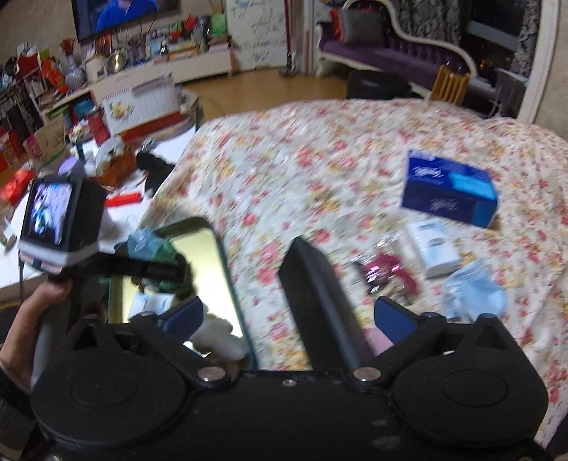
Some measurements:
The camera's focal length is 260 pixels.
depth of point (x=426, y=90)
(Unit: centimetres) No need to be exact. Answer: 118 cm.
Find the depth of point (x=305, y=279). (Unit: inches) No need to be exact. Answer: Estimated at 10 in.
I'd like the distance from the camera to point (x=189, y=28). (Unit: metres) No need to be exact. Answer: It's 1.96 m away.
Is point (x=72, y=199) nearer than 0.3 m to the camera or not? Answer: yes
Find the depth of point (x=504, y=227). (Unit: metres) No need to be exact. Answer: It's 0.33 m away.
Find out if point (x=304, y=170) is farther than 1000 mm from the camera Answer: no
